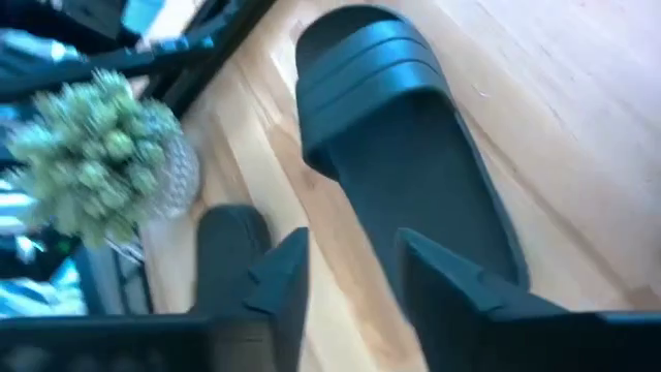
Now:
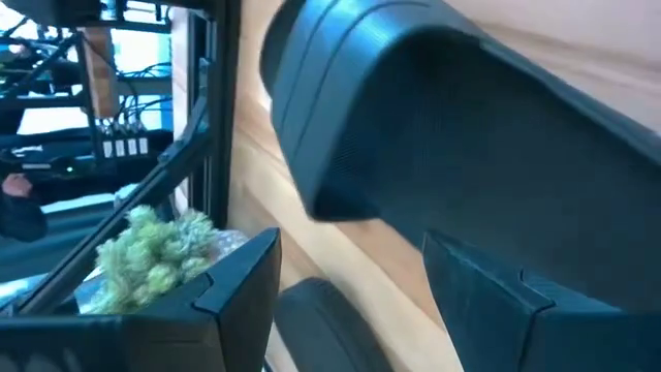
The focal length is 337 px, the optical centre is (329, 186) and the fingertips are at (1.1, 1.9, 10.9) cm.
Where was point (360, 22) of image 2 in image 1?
[402, 63]
